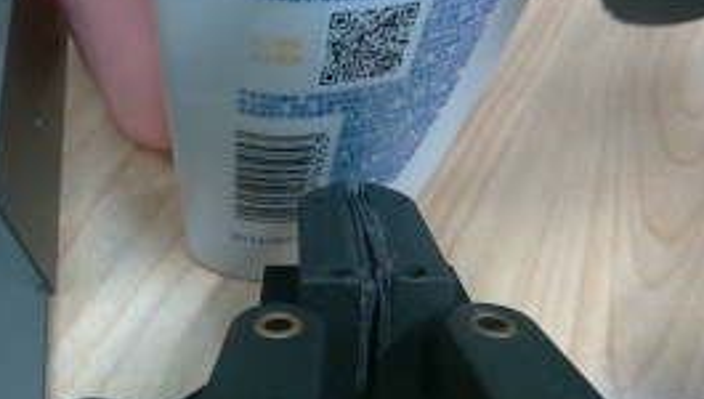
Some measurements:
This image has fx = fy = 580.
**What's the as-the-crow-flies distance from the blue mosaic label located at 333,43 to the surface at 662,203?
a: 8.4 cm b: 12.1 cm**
b

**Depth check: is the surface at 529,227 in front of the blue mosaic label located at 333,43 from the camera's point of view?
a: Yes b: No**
b

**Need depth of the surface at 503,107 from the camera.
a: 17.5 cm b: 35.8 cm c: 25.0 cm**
a

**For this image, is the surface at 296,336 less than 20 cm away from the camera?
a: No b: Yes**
b

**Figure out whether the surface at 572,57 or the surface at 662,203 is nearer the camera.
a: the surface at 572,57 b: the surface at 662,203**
b

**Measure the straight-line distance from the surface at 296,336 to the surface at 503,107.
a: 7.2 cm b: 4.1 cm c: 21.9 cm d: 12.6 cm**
d

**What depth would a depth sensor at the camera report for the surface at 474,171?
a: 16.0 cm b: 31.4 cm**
a

